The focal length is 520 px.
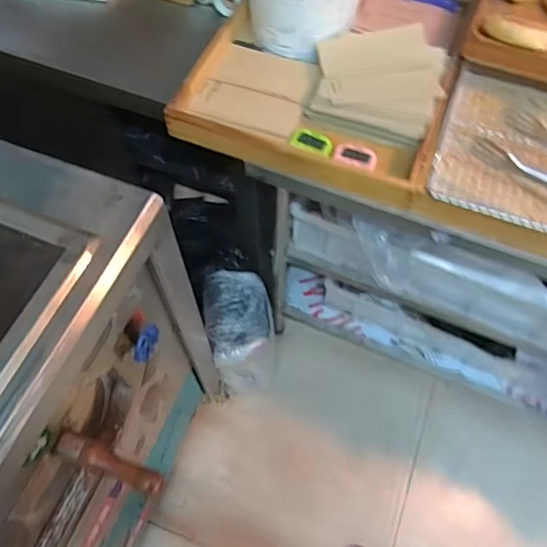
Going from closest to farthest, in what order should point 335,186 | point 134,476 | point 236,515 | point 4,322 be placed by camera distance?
point 4,322, point 134,476, point 335,186, point 236,515

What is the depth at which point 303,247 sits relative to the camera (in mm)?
1111

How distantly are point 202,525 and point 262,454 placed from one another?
222 millimetres

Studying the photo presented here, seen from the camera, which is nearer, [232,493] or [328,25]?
[328,25]

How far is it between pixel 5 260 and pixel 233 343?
2.115ft

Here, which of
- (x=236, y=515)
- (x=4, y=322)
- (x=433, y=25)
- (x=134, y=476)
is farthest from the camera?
(x=236, y=515)

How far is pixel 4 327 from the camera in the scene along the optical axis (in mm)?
557

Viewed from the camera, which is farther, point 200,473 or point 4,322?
point 200,473

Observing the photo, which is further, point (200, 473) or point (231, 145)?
point (200, 473)

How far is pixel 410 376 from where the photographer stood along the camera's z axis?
1434mm

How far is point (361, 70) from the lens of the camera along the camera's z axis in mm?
834

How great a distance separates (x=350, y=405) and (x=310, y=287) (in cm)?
32.8

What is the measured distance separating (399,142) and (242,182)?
384 mm

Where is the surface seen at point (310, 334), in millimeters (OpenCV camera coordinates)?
(106, 175, 1505)

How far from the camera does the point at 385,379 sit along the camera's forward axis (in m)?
1.422

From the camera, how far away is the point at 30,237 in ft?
1.990

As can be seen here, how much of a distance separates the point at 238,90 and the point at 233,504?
100.6cm

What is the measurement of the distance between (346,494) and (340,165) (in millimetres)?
916

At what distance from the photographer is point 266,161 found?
0.805m

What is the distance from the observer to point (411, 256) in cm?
105.1

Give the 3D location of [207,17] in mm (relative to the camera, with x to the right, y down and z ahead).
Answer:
(-133, -515, 1018)

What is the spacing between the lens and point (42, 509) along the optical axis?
0.764 m

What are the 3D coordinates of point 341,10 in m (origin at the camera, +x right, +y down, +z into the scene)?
(0.111, -0.430, 0.829)
